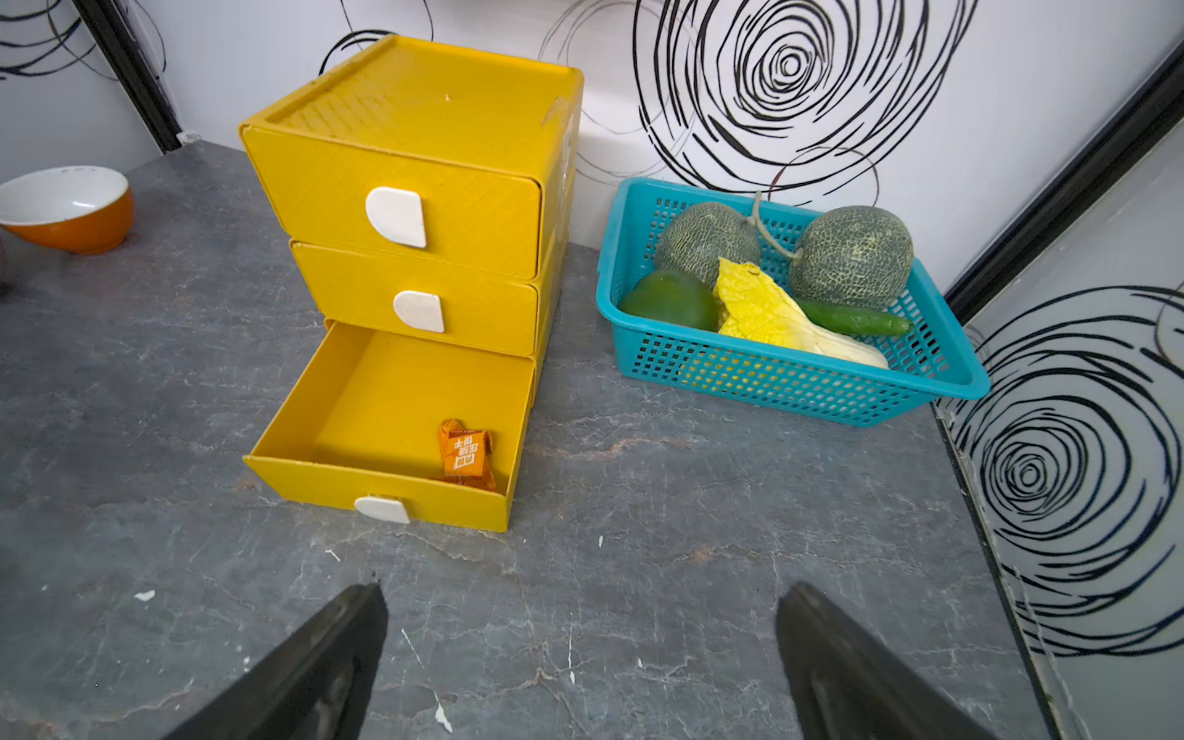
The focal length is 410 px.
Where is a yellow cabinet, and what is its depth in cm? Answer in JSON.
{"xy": [411, 108], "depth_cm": 29.3}
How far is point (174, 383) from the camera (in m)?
0.388
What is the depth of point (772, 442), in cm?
42.3
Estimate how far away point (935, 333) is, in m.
0.409
